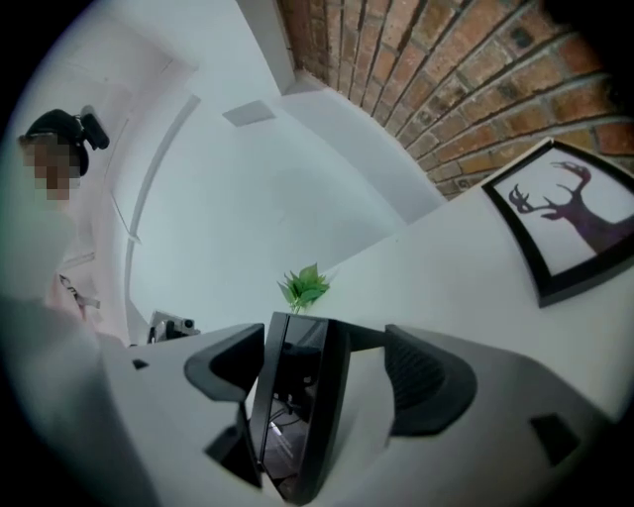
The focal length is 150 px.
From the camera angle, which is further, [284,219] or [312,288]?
[284,219]

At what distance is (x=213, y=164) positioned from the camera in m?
0.67

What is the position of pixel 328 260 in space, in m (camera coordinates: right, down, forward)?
(0.032, 0.057, 0.749)

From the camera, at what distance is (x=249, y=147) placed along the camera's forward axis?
2.120 ft

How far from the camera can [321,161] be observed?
64.6cm

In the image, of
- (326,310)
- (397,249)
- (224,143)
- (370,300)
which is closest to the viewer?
(370,300)

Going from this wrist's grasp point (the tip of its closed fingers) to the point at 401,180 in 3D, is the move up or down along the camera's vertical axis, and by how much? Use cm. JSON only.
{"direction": "up", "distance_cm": 32.7}

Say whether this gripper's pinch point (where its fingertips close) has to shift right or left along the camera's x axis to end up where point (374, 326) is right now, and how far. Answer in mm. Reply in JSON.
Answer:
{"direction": "right", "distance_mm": 83}

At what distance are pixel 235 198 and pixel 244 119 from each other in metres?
0.42

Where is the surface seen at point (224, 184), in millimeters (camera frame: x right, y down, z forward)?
(-533, -356, 693)

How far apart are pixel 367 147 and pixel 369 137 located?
44 mm

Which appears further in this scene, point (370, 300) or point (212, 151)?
point (212, 151)

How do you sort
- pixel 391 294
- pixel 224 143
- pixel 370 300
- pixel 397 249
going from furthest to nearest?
pixel 224 143 → pixel 397 249 → pixel 370 300 → pixel 391 294

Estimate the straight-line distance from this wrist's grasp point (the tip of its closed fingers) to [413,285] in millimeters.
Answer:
159

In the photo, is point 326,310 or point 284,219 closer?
point 326,310

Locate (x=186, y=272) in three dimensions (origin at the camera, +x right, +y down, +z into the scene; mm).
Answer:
(-932, 160, 816)

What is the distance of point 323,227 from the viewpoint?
28.17 inches

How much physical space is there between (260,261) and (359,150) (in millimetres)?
708

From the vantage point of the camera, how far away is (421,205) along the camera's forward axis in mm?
538

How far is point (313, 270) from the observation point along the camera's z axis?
0.44 m

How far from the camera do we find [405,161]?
0.50 metres

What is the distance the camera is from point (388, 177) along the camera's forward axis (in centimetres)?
52.4

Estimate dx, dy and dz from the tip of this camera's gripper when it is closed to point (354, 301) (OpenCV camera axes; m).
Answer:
(0.071, 0.051, 0.180)

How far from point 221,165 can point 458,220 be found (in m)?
1.00

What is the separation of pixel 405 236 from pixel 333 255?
0.47 metres

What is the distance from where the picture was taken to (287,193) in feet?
2.26

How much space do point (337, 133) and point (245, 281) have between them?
2.854 ft
